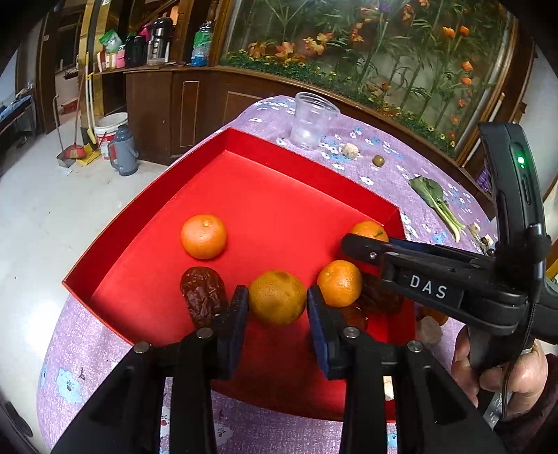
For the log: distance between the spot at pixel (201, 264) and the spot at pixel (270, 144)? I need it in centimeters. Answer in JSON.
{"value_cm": 15.9}
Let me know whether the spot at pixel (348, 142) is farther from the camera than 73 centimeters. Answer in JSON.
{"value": false}
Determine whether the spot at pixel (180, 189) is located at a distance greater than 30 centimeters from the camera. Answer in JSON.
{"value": false}
